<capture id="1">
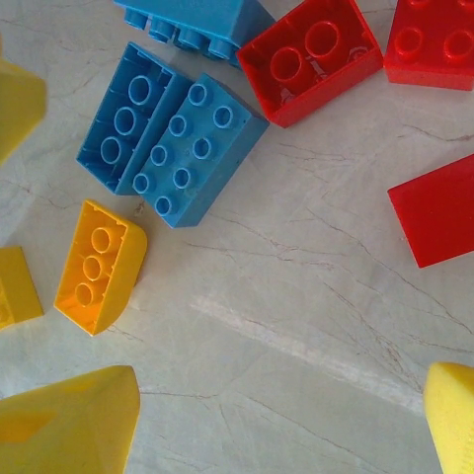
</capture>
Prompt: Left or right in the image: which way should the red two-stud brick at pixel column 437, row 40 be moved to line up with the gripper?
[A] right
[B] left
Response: [B]

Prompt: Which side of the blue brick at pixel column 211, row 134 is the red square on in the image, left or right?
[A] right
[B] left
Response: [A]

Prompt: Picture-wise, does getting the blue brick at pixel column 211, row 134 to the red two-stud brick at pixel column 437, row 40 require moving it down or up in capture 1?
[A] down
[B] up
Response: [B]

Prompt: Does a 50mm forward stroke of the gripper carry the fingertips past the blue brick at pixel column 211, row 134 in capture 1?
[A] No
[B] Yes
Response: [A]

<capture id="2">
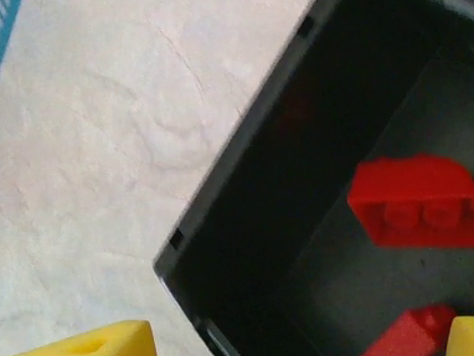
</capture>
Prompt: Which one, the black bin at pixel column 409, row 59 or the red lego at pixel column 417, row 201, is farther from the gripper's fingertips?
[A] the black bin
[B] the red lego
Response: [A]

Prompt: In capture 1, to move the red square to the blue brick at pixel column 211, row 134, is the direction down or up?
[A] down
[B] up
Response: [A]

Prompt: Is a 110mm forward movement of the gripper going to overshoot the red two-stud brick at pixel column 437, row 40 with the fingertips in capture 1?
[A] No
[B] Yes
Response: [B]

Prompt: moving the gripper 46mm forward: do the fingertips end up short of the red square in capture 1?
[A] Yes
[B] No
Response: [A]

